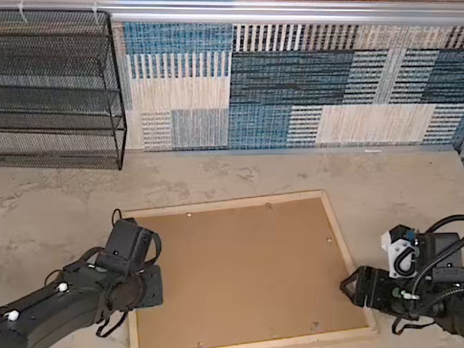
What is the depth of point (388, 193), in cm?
115.6
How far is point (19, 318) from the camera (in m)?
0.534
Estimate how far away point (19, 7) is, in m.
0.926
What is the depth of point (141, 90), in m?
1.147
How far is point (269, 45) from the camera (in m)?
1.066
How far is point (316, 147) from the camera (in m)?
1.277
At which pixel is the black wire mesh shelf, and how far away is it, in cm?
(12, 88), 112.4 cm
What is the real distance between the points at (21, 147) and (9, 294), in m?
0.389
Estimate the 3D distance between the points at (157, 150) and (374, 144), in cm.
52.0
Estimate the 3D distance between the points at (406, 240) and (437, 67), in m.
0.458
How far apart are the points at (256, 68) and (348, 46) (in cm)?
19.0
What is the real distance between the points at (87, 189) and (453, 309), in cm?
77.0
